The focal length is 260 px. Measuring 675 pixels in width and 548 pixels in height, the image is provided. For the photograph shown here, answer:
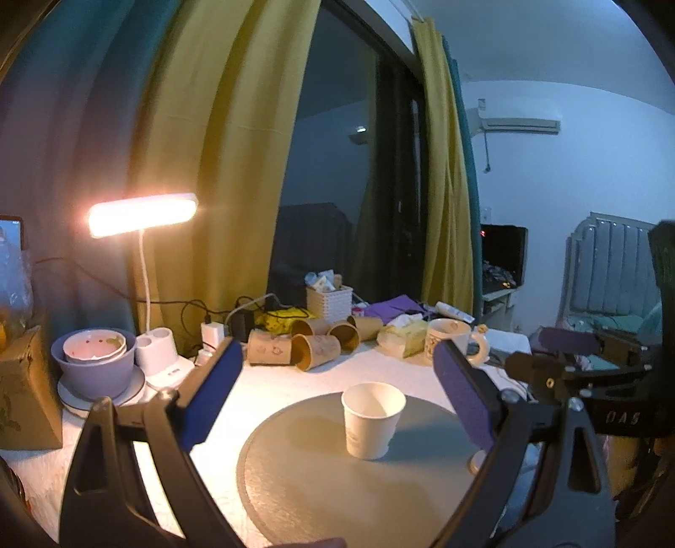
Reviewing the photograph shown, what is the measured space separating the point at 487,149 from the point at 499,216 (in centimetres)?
64.7

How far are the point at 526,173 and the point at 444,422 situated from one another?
233.1 centimetres

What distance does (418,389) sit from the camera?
0.413m

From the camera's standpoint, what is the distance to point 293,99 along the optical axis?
48.4 centimetres

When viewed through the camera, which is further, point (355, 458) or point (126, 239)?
point (126, 239)

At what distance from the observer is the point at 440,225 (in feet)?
3.968

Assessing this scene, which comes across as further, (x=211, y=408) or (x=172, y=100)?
(x=172, y=100)

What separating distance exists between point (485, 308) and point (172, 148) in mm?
1557

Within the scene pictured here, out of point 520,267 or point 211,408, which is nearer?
point 211,408

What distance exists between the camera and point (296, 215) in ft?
3.026

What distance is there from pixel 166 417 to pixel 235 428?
300mm

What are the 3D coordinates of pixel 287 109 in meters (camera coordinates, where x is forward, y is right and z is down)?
(0.485, -0.107, -0.364)

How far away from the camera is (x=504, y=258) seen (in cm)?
166.4

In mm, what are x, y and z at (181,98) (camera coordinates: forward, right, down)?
(333, -286, -324)

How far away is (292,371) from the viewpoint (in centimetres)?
47.4

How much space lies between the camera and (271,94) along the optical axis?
45.7cm

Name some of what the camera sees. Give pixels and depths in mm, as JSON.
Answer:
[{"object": "white paper cup", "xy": [371, 418], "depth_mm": 228}, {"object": "round grey mat", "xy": [317, 485], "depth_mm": 207}]

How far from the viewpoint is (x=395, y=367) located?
0.496m
